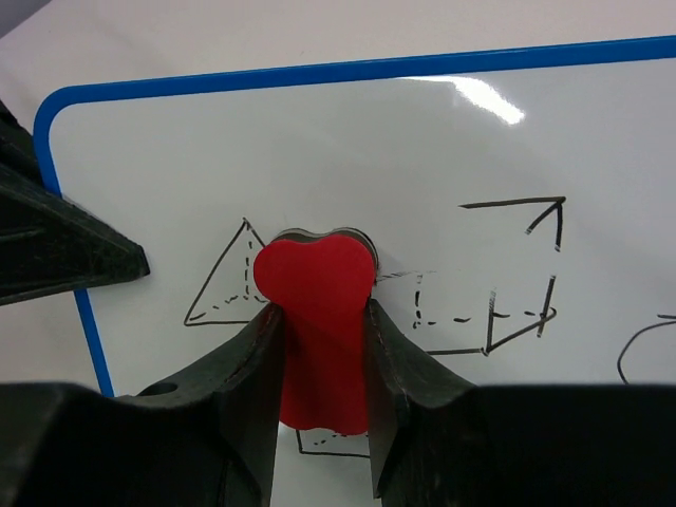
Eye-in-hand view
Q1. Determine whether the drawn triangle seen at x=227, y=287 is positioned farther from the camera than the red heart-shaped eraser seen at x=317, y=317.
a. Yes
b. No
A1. a. Yes

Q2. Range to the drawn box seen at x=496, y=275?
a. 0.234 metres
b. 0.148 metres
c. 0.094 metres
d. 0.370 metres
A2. b. 0.148 metres

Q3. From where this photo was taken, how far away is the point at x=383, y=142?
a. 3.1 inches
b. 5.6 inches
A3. b. 5.6 inches

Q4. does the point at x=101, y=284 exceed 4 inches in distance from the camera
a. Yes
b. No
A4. a. Yes

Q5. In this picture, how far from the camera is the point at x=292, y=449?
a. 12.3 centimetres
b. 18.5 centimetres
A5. b. 18.5 centimetres

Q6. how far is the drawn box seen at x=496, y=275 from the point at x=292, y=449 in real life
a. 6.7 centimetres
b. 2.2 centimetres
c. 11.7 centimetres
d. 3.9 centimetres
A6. c. 11.7 centimetres

